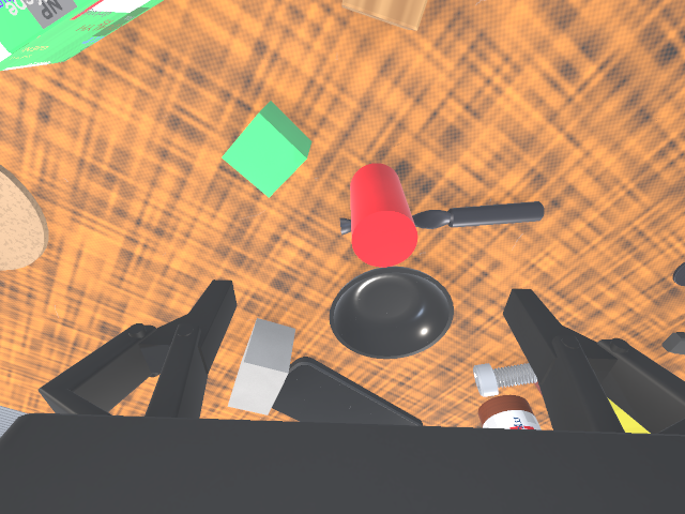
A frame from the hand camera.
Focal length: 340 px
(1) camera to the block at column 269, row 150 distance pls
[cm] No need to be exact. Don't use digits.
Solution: Sixteen centimetres
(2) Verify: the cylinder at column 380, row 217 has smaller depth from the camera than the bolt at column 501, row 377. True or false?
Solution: True
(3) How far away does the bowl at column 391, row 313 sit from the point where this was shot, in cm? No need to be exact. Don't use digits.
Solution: Twenty-five centimetres
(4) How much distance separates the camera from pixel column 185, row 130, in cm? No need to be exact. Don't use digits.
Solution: Eighteen centimetres
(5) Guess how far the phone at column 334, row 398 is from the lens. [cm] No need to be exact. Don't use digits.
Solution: Thirty centimetres
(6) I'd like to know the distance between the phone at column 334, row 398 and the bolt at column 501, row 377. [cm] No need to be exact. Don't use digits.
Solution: Fourteen centimetres
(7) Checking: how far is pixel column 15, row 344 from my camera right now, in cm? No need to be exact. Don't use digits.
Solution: Twenty-eight centimetres
